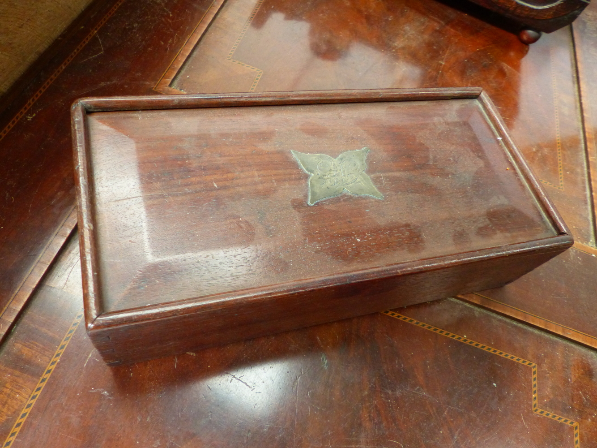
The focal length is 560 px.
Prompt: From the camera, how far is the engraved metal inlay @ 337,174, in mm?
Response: about 293 mm

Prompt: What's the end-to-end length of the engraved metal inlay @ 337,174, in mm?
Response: about 46 mm

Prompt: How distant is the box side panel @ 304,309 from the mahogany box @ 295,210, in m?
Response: about 0.049 m

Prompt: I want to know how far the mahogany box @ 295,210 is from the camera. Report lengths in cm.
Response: about 27.8 cm

